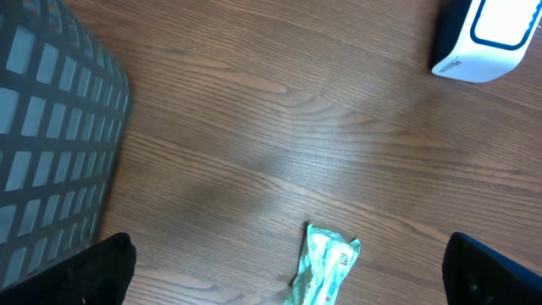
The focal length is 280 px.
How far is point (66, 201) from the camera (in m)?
0.239
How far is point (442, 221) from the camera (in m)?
0.392
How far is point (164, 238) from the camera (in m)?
0.363
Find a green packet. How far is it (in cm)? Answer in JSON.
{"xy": [328, 257], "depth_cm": 35.0}
